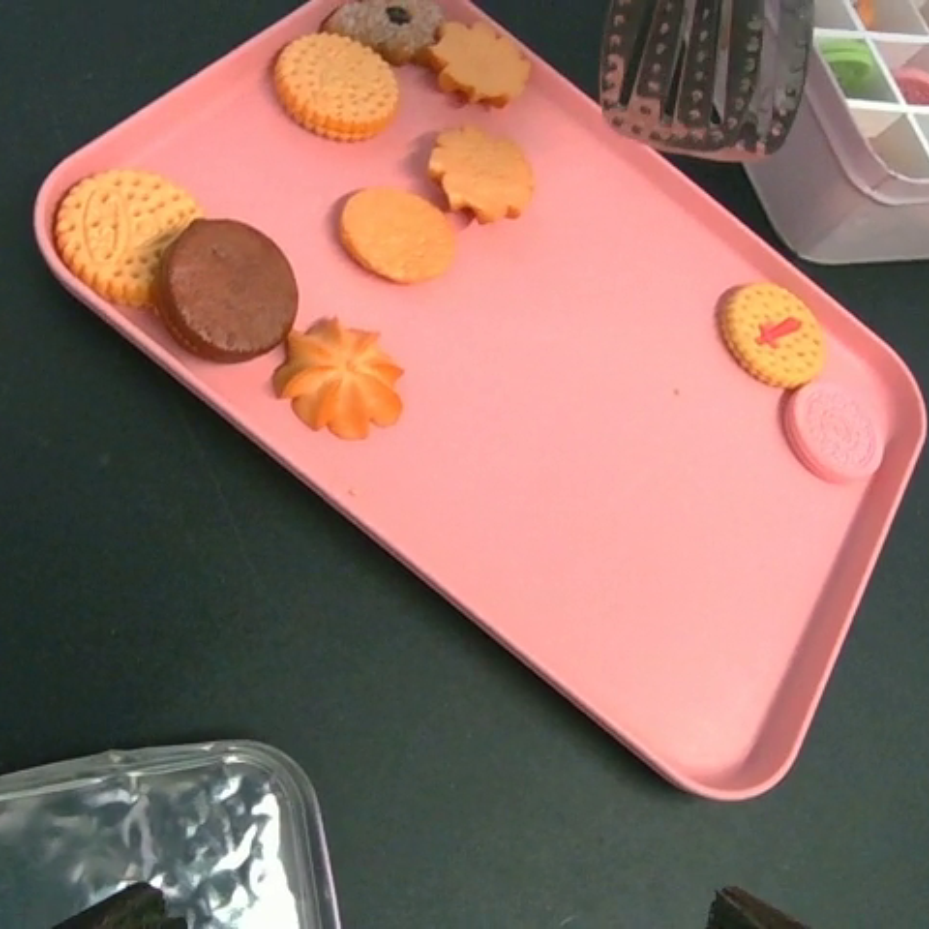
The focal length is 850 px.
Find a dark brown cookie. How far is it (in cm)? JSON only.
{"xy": [229, 295], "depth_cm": 25.7}
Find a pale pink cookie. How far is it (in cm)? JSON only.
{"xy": [833, 436], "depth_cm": 33.7}
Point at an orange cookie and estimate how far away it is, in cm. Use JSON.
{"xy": [480, 169], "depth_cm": 32.4}
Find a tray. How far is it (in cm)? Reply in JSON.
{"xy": [587, 492], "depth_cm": 29.8}
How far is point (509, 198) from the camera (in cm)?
32.1
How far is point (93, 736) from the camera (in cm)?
22.3
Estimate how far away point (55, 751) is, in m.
0.22
